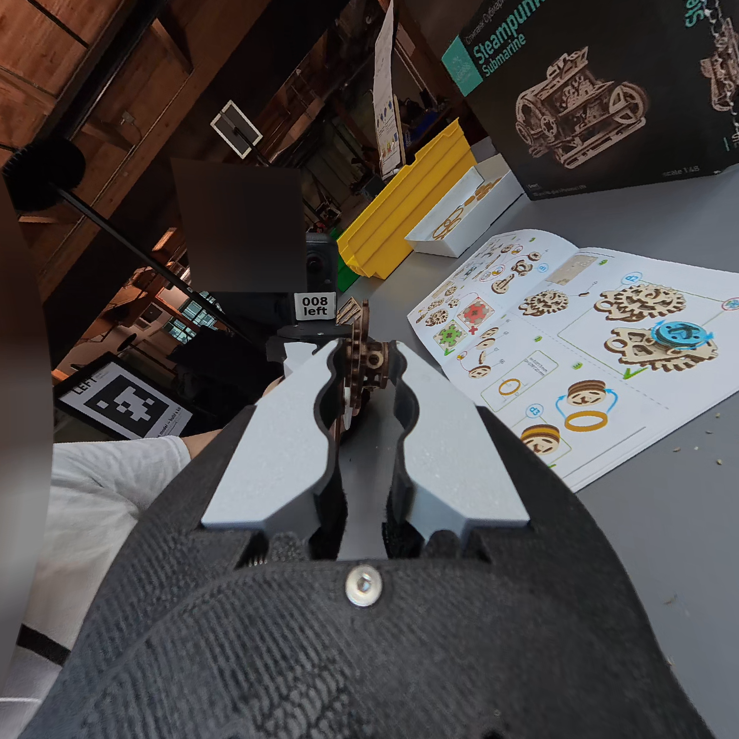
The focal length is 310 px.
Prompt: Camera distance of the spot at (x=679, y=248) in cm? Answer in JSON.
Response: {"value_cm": 18.2}

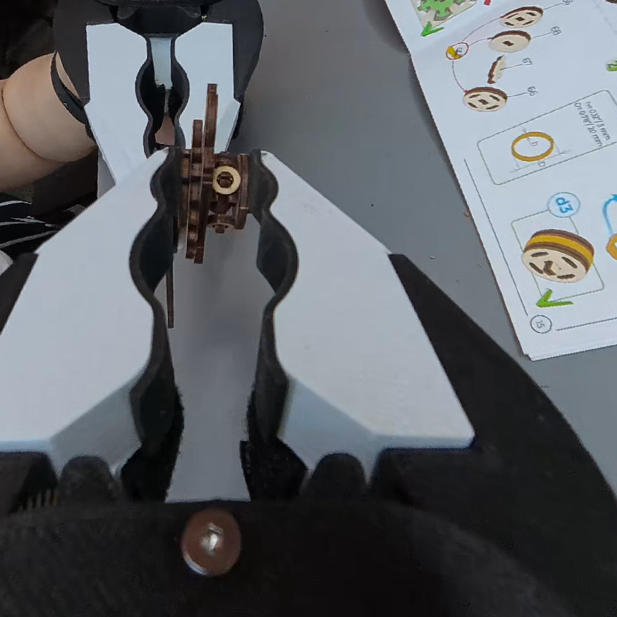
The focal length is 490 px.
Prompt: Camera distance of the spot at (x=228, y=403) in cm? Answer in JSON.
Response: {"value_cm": 26.1}

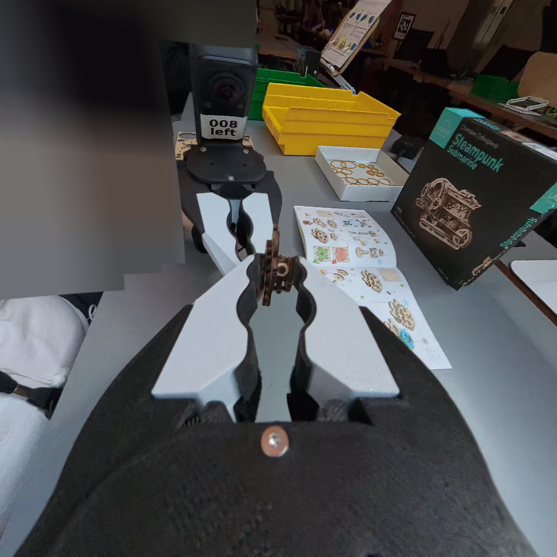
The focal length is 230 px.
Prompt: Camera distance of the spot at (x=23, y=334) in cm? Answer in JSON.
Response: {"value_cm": 24.0}

